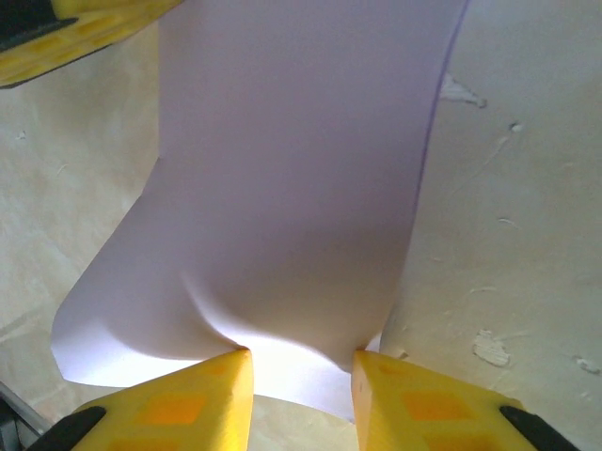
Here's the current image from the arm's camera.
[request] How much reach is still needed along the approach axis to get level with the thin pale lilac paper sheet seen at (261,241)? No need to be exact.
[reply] 1 inch.
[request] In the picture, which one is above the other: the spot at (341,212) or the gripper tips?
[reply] In the picture, the spot at (341,212) is above the gripper tips.
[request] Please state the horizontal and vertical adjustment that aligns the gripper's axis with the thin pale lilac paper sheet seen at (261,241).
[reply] Move 0.011 m to the left and 0.025 m up.
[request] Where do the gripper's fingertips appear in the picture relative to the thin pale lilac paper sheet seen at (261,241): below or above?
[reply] In the picture, the gripper's fingertips are below the thin pale lilac paper sheet seen at (261,241).
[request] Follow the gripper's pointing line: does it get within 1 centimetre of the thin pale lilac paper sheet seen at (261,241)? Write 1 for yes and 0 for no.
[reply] 0
